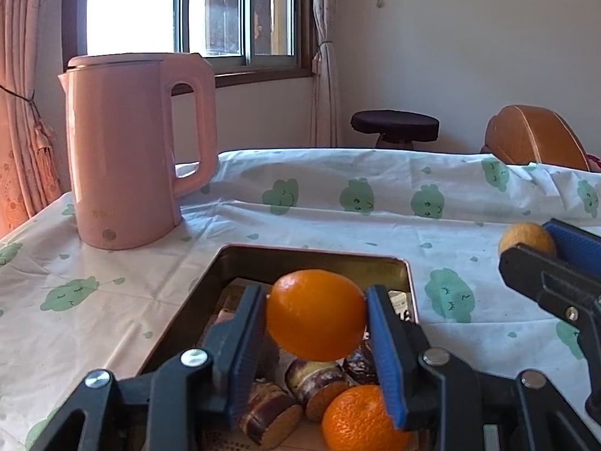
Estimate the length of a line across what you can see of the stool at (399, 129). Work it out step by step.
True size ≈ 55.7 cm
Edges: (352, 127), (438, 131)
Size in the image = √((438 − 352)² + (131 − 127)²) = 86 px
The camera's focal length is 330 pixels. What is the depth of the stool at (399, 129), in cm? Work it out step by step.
Distance from the camera = focal length × true size / size in the image = 330 × 55.7 / 86 = 213.7 cm
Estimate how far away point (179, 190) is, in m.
0.375
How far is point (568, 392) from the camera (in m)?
0.159
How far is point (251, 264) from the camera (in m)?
0.271
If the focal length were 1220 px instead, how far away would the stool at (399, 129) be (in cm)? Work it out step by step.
Distance from the camera = focal length × true size / size in the image = 1220 × 55.7 / 86 = 790.2 cm
